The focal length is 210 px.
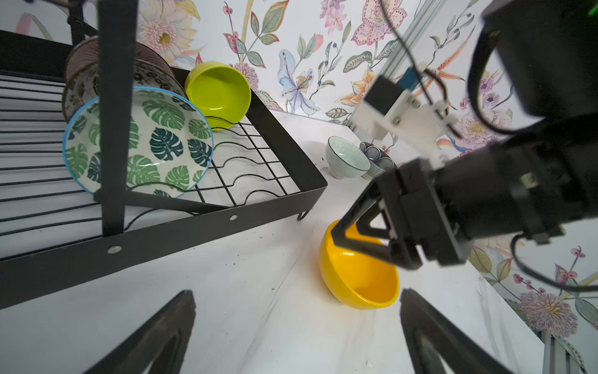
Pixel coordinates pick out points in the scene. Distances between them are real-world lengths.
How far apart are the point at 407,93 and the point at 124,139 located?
200 millimetres

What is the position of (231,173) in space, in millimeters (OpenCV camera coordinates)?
(-101, -18, 318)

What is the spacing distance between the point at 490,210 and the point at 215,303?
0.793 feet

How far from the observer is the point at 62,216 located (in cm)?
19.8

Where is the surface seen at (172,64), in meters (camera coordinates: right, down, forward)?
(-0.271, -0.246, 0.451)

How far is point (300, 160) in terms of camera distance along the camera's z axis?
35.7 centimetres

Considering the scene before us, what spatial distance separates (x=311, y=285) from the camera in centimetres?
28.4

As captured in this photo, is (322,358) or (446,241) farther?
(322,358)

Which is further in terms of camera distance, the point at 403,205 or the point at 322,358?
the point at 322,358

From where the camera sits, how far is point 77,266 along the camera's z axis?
15.6 cm

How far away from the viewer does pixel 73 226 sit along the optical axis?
7.79 inches

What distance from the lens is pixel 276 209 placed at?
27.0cm

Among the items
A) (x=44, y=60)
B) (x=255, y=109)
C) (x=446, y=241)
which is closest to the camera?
(x=446, y=241)

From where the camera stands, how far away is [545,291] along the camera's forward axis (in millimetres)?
494

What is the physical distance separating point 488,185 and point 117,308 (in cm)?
29.3

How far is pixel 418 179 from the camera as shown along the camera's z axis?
0.140 metres

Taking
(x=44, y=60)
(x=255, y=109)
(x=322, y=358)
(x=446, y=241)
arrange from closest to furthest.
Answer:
(x=446, y=241) → (x=322, y=358) → (x=44, y=60) → (x=255, y=109)

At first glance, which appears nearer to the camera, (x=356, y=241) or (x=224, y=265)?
(x=356, y=241)

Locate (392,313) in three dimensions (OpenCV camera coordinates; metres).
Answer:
(0.137, 0.173, 0.316)

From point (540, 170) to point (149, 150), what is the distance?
34.2cm

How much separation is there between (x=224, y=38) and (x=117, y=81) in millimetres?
467

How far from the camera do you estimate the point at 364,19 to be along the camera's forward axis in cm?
58.8

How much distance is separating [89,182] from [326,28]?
598 millimetres
